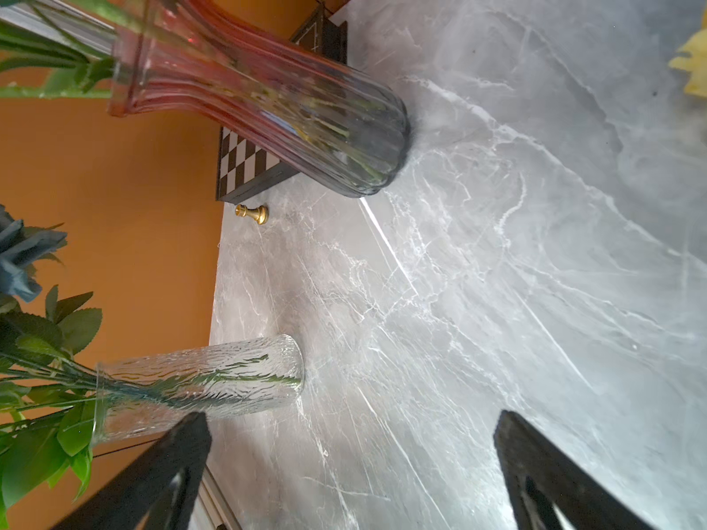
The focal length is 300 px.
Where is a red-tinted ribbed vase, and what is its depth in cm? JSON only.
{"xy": [200, 63], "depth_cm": 18.2}
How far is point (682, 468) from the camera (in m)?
0.144
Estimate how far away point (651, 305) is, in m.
0.157
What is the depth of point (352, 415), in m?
0.306
